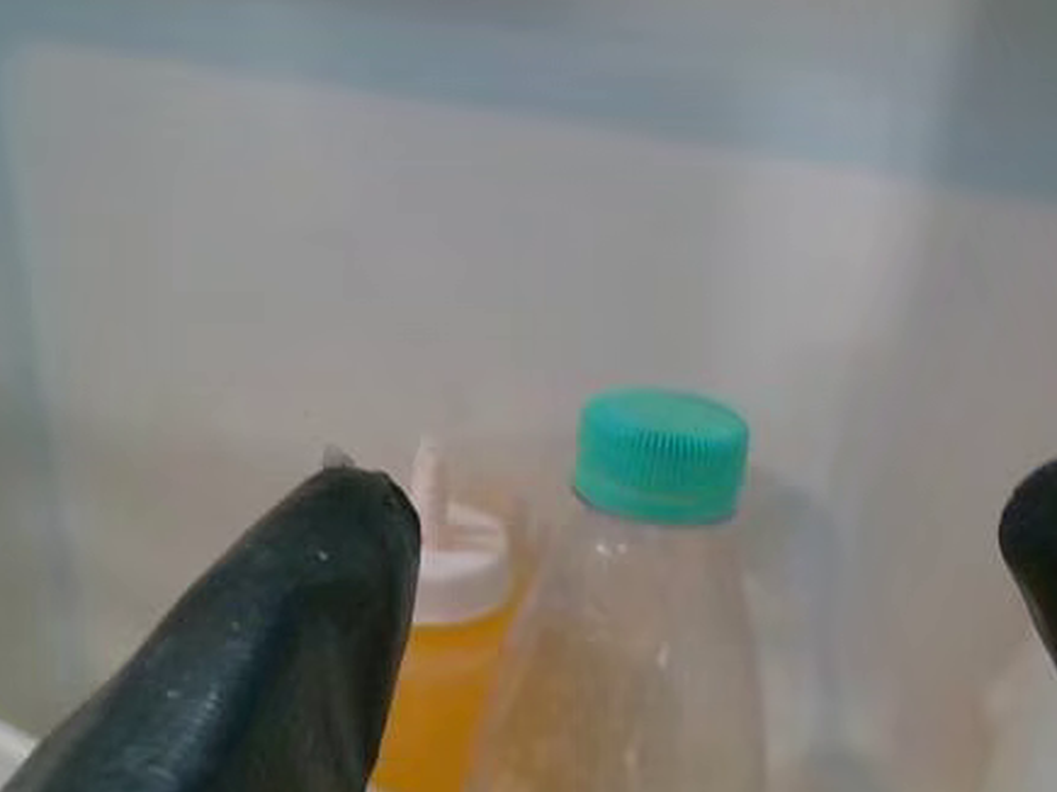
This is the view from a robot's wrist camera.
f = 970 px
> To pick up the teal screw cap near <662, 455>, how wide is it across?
Around 2.8 cm
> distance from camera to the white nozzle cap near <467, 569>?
Around 18.9 cm
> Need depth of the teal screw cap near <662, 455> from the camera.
Around 15.6 cm
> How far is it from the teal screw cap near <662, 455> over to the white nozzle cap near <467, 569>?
Around 5.5 cm
